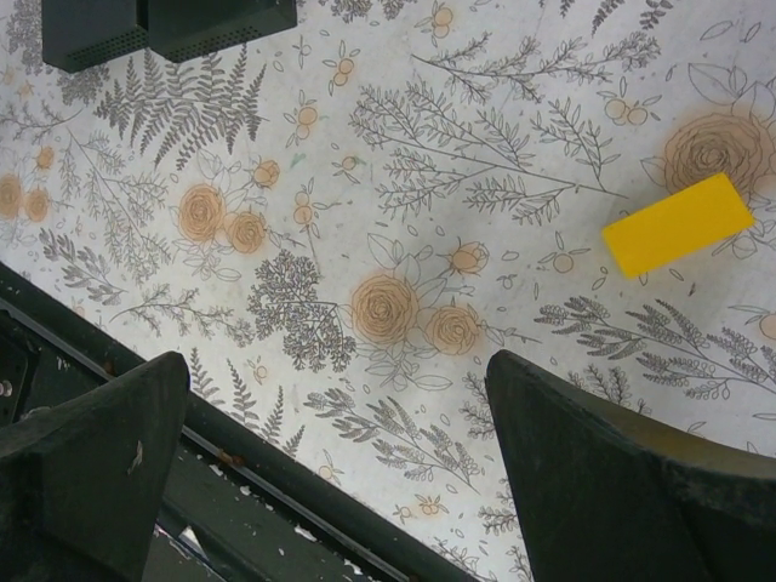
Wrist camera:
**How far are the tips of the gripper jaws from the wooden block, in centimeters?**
17.0 centimeters

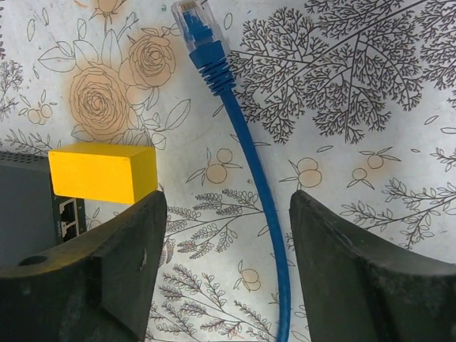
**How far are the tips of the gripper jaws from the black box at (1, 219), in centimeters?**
14.2 centimeters

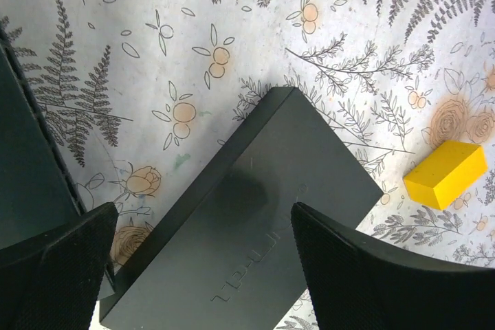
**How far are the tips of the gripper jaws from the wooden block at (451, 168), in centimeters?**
18.7 centimeters

